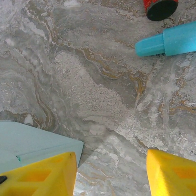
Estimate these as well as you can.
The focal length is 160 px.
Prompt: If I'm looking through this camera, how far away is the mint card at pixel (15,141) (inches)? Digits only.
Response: 7.3

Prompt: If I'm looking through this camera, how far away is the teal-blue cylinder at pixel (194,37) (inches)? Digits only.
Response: 6.4

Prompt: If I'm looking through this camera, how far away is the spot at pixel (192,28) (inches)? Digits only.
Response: 6.4

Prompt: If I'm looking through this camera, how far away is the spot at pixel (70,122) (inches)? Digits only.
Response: 9.7

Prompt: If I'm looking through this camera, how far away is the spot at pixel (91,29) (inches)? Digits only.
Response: 10.2

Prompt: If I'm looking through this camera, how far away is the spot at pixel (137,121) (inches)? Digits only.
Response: 7.9

